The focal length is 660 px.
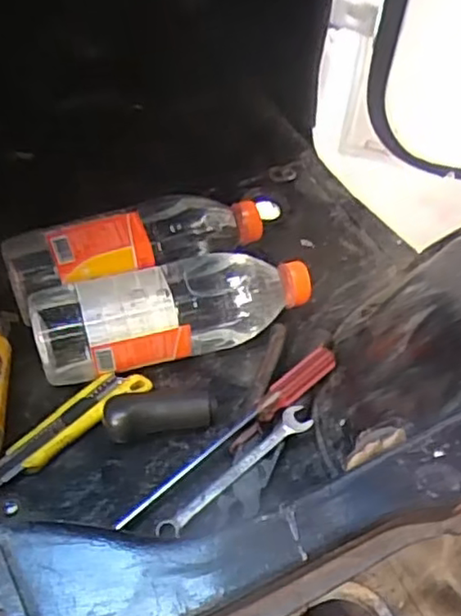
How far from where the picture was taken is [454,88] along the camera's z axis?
79.3cm

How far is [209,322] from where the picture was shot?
0.607 meters

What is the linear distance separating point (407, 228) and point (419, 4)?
111.3 cm

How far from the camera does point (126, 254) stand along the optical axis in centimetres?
60.0

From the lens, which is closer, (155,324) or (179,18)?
(155,324)

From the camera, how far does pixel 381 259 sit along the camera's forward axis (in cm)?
69.5

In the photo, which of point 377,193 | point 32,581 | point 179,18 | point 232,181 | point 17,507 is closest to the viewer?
point 32,581

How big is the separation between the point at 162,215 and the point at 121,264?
88 millimetres

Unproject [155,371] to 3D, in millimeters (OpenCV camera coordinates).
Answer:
(-67, 58, 586)

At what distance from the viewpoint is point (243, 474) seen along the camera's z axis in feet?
1.625

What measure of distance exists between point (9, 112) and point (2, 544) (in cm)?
57.2

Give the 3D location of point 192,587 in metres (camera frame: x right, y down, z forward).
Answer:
(-0.015, 0.110, 0.247)

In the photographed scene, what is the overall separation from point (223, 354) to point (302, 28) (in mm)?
490

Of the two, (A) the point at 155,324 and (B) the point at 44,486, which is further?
(A) the point at 155,324

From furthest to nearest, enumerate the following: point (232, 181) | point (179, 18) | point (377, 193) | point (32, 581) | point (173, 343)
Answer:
1. point (377, 193)
2. point (179, 18)
3. point (232, 181)
4. point (173, 343)
5. point (32, 581)

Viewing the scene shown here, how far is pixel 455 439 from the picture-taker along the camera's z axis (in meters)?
0.298

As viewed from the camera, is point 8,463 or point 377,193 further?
point 377,193

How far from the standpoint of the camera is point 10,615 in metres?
0.235

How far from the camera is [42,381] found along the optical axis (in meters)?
0.573

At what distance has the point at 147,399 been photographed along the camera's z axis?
54.1 centimetres

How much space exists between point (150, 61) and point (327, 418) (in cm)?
55.4

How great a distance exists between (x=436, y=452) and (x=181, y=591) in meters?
0.130

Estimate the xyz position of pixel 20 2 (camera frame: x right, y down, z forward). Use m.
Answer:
(-0.210, -0.300, 0.696)
